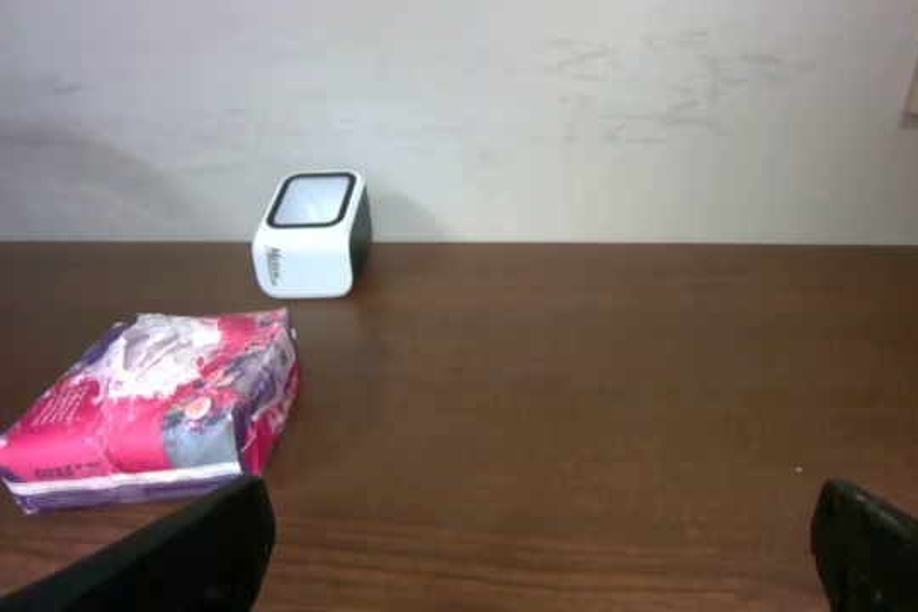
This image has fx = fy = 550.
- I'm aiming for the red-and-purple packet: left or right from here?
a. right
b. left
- b
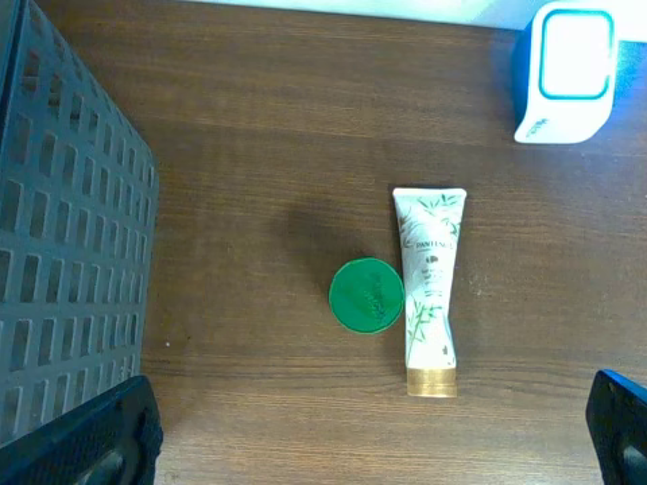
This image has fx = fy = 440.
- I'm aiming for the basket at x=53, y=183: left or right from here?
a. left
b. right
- a
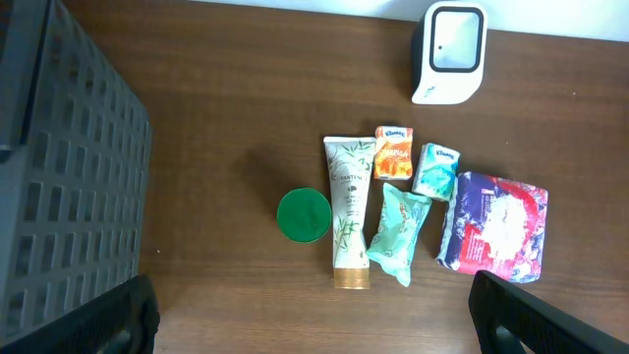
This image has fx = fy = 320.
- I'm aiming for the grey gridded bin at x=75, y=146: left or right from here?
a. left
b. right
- a
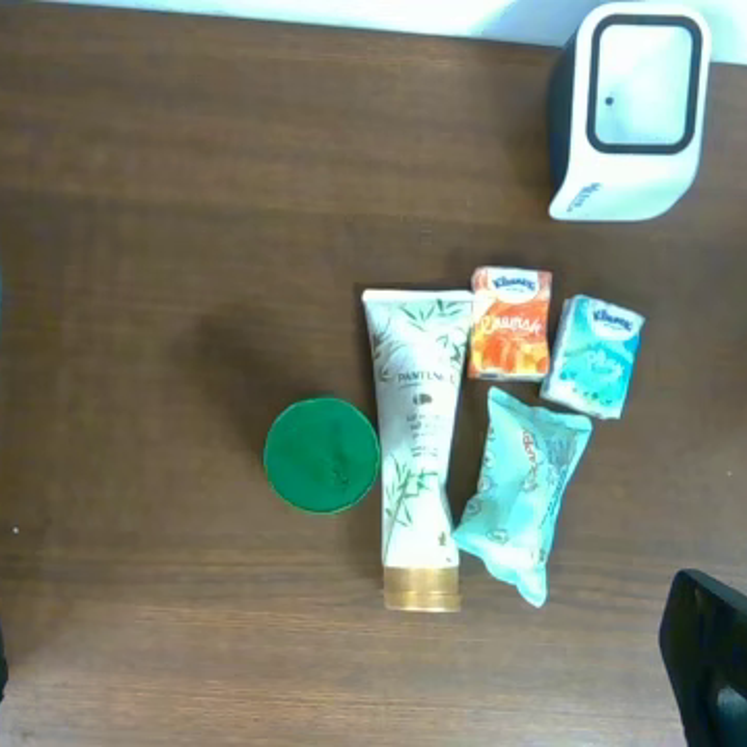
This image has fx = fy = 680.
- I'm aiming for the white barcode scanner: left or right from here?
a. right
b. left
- a
